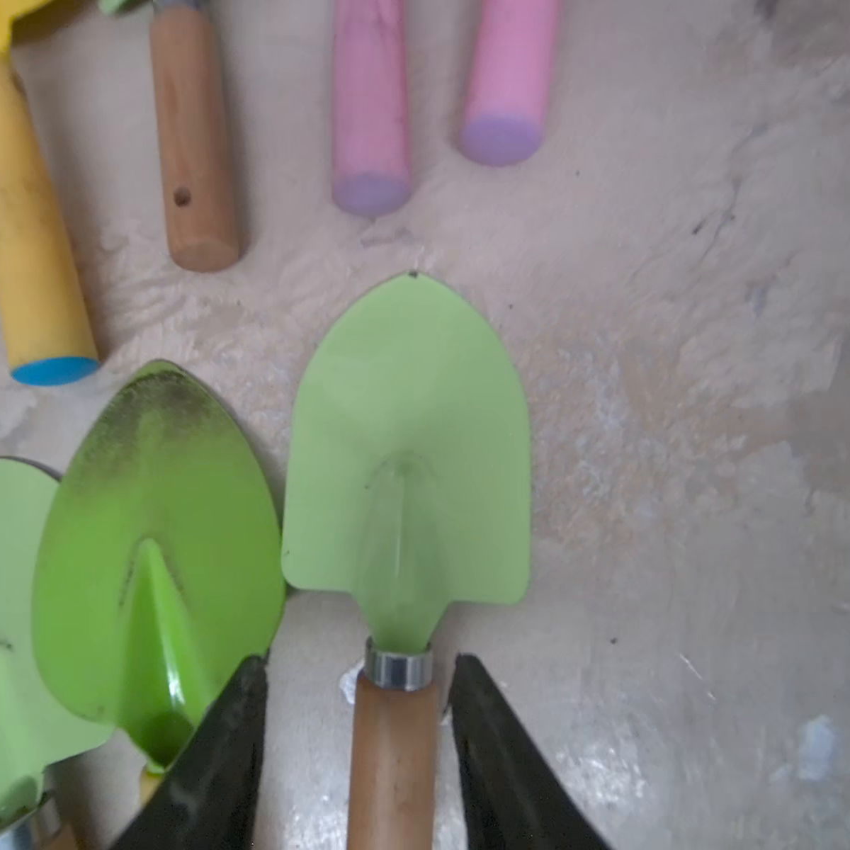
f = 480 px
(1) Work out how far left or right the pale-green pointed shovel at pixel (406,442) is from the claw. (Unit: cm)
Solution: right: 1.3 centimeters
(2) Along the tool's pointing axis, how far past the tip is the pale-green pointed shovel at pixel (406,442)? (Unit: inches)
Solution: 2.5 inches
